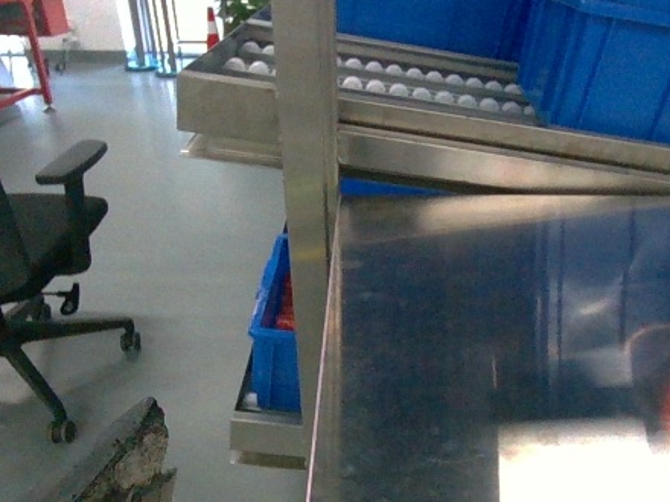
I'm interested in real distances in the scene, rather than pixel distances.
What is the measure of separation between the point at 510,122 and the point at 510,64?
1.303ft

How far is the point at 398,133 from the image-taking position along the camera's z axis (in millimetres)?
749

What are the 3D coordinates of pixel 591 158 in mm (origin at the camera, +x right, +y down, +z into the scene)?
(327, -118, 768)

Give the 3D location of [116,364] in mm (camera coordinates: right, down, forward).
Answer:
(-618, 323, 1764)

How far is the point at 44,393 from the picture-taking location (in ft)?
4.939

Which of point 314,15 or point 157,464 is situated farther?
point 314,15

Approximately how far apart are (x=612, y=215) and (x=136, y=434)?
2.259 ft

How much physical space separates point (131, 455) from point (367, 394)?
13.68 inches

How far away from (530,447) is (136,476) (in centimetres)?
33.2

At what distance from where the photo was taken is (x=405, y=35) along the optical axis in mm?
1212

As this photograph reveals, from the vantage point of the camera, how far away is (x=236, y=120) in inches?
29.99

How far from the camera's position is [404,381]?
1.426 ft

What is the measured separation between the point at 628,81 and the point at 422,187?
11.70 inches

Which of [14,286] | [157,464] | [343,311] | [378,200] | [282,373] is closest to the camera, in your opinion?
[157,464]

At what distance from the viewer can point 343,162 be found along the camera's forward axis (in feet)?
2.430

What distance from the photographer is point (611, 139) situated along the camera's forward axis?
0.760m

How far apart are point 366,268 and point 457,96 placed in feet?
1.769

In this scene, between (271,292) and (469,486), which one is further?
(271,292)

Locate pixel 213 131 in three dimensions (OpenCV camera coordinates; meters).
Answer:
(-0.147, -0.146, 0.770)

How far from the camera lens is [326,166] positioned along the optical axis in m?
0.730

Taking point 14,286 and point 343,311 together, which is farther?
point 14,286

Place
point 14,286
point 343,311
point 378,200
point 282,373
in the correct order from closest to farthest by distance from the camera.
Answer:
1. point 343,311
2. point 378,200
3. point 282,373
4. point 14,286

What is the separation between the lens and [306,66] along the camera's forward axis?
0.675 metres
